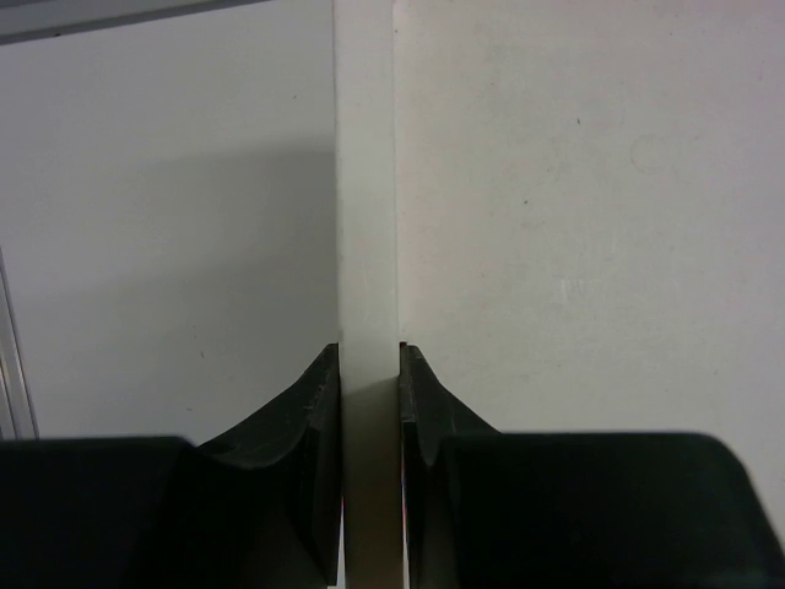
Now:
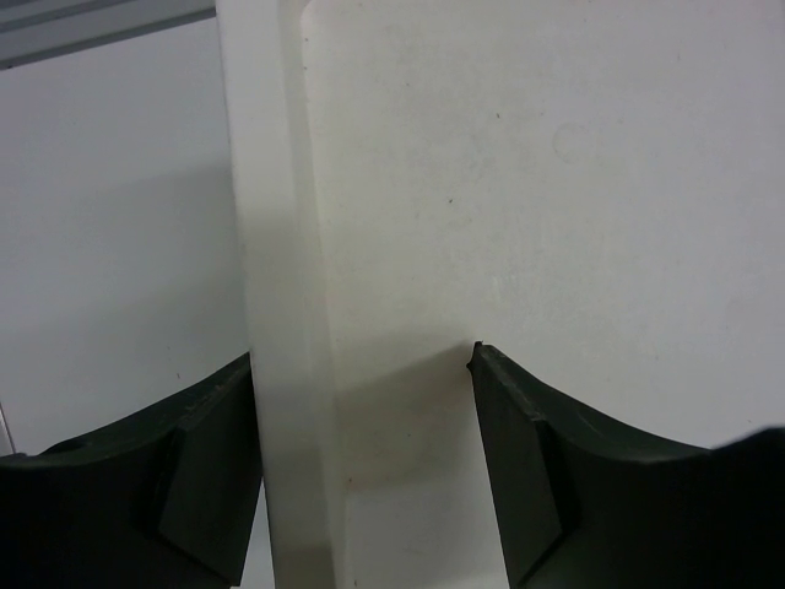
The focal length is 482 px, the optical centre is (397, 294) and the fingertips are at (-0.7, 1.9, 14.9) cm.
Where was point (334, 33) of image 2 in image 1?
[425, 25]
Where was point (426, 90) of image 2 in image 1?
[512, 89]
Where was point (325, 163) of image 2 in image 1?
[406, 154]
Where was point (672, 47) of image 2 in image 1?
[758, 66]
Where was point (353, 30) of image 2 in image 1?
[445, 23]
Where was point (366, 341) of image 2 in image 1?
[432, 334]
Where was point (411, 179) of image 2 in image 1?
[490, 177]
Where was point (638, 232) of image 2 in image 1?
[707, 248]
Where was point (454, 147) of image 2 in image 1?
[533, 149]
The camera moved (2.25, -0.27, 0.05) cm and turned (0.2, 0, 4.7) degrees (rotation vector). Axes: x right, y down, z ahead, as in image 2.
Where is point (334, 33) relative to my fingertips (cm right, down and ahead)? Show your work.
Match in image 1: (425, 25)
Lens distortion: small
Corrected for the turn = (425, 25) rotated by (-0.2, 0, -4.7) degrees = (403, 26)
Disparity in x = 403 - 334 = 69 px
Pixels from centre = 403 - 397 = 6 px
Depth = (focal length × move right - pixels from centre × move ahead) / disparity = (482 × 2.25 - 6 × 0.05) / 69 = (1084.5 - 0.3) / 69 = 1084.2 / 69 = 15.7 cm
Right of the camera = (x - centre x) × depth / focal length = (334 - 397) × 15.7 / 482 = -2.1 cm
Down from the camera = (y - centre y) × depth / focal length = (33 - 294) × 15.7 / 482 = -8.5 cm
From the fingertips = (right, down, depth) - fingertips = (-2.1, -8.5, 15.7) - (-0.7, 1.9, 14.9) = (-1.4, -10.4, 0.8) cm
Between the fingers? no
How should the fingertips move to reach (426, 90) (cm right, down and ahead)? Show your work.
Match in image 1: (512, 89)
Lens distortion: small
Corrected for the turn = (512, 89) rotated by (-0.2, 0, -4.7) degrees = (495, 82)
Disparity in x = 495 - 426 = 69 px
Pixels from centre = 495 - 397 = 98 px
Depth = (focal length × move right - pixels from centre × move ahead) / disparity = (482 × 2.25 - 98 × 0.05) / 69 = (1084.5 - 4.9) / 69 = 1079.6 / 69 = 15.6 cm
Right of the camera = (x - centre x) × depth / focal length = (426 - 397) × 15.6 / 482 = 0.9 cm
Down from the camera = (y - centre y) × depth / focal length = (90 - 294) × 15.6 / 482 = -6.6 cm
From the fingertips = (right, down, depth) - fingertips = (0.9, -6.6, 15.6) - (-0.7, 1.9, 14.9) = (1.6, -8.5, 0.7) cm
Between the fingers? no
